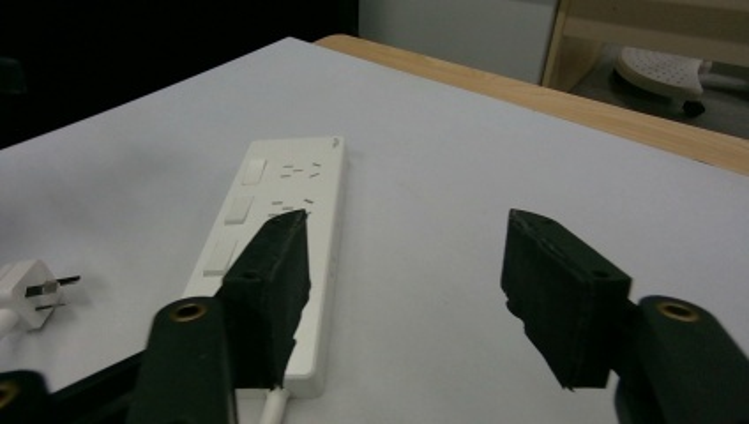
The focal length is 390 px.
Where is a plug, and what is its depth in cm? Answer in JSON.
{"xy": [29, 285], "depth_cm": 23.6}
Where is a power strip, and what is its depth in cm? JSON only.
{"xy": [290, 175], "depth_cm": 30.2}
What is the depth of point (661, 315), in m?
0.064
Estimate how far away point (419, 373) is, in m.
0.205
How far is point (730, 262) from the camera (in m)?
0.241
